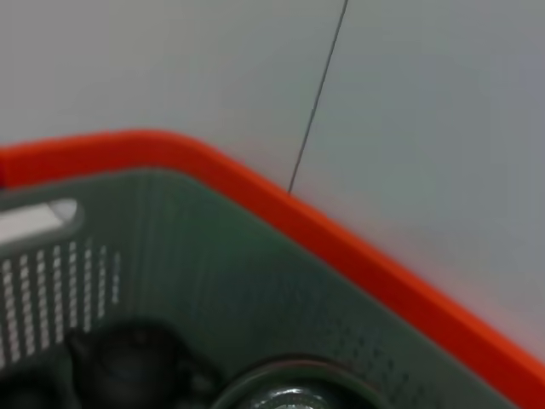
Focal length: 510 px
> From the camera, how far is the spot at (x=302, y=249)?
30.4 cm
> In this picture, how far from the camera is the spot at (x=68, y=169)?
30.5 cm
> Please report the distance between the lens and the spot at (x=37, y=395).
35.3 cm
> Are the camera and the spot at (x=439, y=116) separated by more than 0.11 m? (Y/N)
Y
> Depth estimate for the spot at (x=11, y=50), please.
50.4 cm
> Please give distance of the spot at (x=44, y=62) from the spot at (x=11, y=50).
6.3 cm
